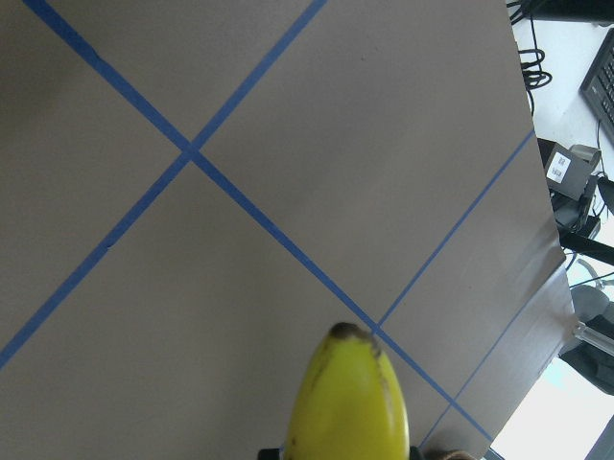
Q: I'd like the distance from the camera to point (209,403).
A: 50.1 cm
Q: Is distance camera to point (383,142) smaller than 100 cm?
A: Yep
Q: How far does point (137,29) lie from the point of view of this shot?
A: 31.6 cm
Q: Assess if point (245,100) is at a larger distance from the camera than point (398,374).
A: Nope
Q: Which is farther away in this picture, point (130,171) or point (599,36)?
A: Point (599,36)
Q: Can you estimate how far point (209,403) is from point (245,100)?
A: 33.4 cm
